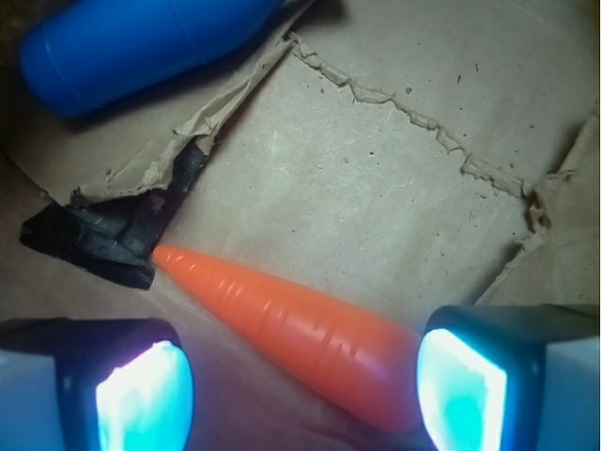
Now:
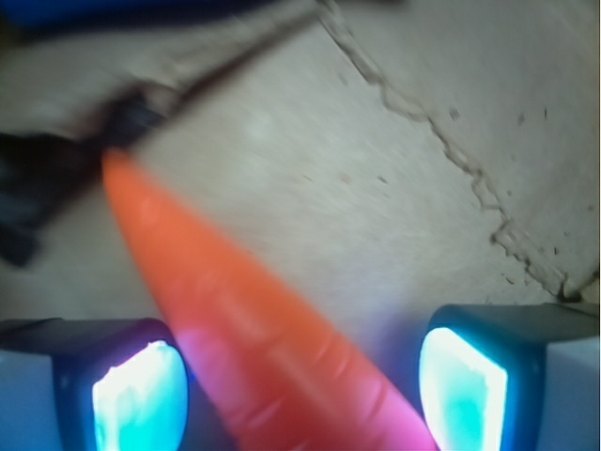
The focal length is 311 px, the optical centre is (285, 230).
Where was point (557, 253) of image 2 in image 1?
[513, 167]
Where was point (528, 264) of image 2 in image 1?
[492, 181]
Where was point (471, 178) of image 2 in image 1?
[434, 133]
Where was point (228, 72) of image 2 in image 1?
[240, 111]
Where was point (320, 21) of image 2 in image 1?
[292, 52]
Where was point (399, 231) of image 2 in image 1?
[393, 185]
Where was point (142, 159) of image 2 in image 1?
[200, 190]
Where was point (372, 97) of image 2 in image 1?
[345, 96]
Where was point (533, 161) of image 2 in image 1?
[476, 105]
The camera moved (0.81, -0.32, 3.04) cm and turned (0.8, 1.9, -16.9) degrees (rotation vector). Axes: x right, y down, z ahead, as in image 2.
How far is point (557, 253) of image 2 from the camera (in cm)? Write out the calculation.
In image 1: (513, 167)
Lens distortion: too large to triangulate
Estimated depth ≈ 7.3 cm
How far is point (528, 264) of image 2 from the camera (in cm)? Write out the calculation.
In image 1: (492, 181)
Lens distortion: too large to triangulate
Estimated depth ≈ 7.3 cm
